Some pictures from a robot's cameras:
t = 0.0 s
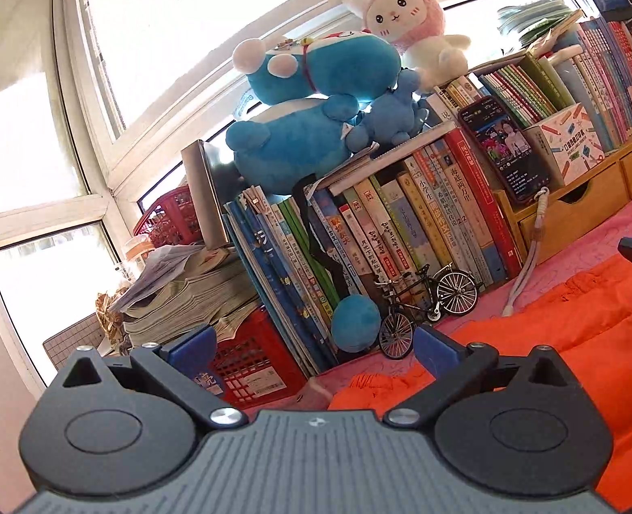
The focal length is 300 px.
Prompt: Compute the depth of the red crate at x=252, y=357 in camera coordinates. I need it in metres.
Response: 0.431

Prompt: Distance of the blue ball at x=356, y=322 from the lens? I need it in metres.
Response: 0.376

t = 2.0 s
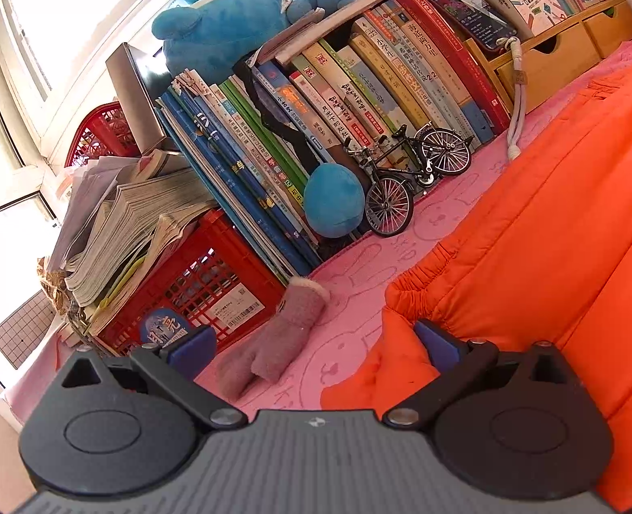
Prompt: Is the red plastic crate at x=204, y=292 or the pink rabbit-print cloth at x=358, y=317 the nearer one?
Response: pink rabbit-print cloth

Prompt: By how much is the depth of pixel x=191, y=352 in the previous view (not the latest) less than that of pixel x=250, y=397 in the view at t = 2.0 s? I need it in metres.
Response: 0.124

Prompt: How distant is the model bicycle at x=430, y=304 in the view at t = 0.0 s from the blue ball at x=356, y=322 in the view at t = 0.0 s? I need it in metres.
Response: 0.120

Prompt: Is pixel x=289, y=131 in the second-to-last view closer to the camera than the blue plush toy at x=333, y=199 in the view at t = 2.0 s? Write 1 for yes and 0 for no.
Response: 0

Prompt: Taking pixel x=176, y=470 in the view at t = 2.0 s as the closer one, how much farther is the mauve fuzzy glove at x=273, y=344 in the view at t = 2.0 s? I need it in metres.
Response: 0.206

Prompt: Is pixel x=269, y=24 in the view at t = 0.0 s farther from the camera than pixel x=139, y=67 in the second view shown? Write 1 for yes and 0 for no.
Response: 1

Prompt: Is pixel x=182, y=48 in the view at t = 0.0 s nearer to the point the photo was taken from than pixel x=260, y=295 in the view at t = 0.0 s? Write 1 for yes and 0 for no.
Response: 0

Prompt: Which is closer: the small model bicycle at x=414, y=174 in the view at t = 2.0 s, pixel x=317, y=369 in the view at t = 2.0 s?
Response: pixel x=317, y=369 in the view at t = 2.0 s

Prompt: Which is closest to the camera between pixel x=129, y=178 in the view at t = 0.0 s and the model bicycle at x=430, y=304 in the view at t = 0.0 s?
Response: model bicycle at x=430, y=304 in the view at t = 0.0 s

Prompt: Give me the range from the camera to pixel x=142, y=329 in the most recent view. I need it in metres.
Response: 0.378

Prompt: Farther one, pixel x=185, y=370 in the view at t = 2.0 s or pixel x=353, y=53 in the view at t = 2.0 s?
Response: pixel x=353, y=53 in the view at t = 2.0 s

